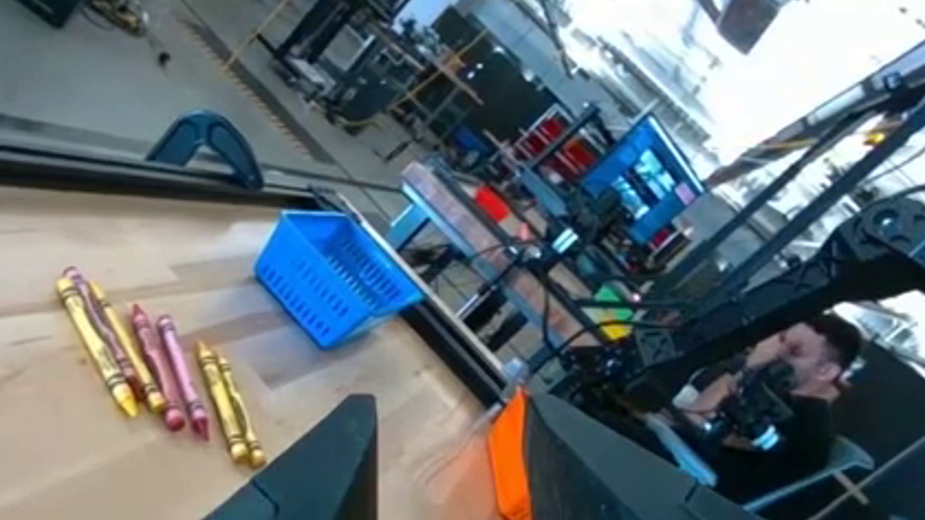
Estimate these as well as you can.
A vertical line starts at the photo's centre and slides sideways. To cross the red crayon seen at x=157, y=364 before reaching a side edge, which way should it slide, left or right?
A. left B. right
A.
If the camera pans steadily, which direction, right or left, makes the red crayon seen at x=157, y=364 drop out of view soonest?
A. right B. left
A.
